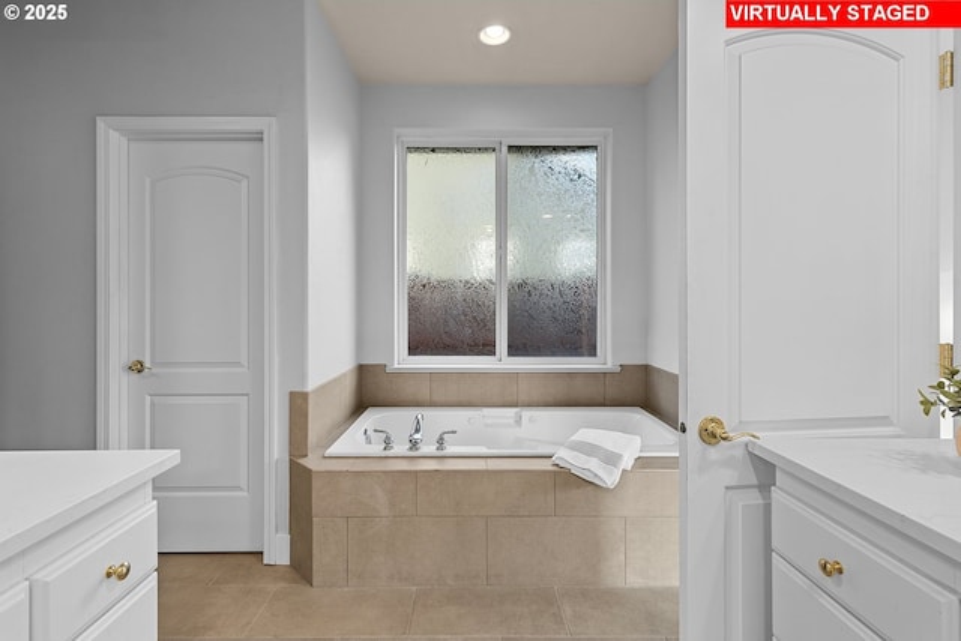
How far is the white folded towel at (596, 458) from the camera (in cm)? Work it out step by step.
Edges: (567, 440), (632, 467)
Actual size ≈ 29.2 cm
Size in pixels = sqrt((632 - 567)^2 + (467 - 440)^2) = 70 px
Focal length ≈ 660 px
Depth = focal length * actual size / size in pixels = 660 * 29.2 / 70 = 275.3 cm
